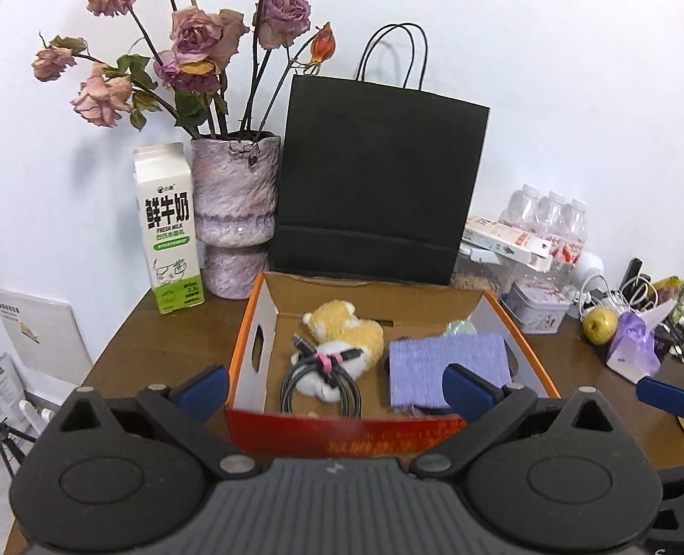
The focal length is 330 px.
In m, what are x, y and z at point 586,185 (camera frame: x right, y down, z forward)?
(0.480, -0.183, 0.510)

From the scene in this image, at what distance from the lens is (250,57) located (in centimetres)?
41.7

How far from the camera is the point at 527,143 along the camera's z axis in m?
0.482

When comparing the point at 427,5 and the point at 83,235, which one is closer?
the point at 427,5

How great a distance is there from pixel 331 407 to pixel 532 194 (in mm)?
469

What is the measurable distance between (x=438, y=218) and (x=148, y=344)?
0.421 meters

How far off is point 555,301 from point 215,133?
1.896 feet

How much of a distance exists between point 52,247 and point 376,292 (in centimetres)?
73.3

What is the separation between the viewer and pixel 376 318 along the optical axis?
0.481 meters

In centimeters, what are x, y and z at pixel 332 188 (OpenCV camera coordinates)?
(-1.2, -11.5, 41.9)

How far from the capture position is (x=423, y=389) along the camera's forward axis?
331 mm

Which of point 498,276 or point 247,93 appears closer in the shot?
point 247,93

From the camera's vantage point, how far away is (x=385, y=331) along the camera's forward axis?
1.538ft

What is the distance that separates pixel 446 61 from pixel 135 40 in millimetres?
519

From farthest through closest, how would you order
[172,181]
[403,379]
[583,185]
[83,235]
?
[83,235] → [583,185] → [172,181] → [403,379]

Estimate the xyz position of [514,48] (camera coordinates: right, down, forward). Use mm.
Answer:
(285, -378, 400)

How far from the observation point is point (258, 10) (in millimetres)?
243

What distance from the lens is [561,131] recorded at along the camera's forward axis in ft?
1.521

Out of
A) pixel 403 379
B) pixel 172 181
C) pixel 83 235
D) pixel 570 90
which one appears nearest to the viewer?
pixel 403 379

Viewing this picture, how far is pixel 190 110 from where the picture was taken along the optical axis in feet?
1.164

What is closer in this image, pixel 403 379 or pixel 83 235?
pixel 403 379

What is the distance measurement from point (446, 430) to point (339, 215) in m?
0.292

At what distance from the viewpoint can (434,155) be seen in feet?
1.280
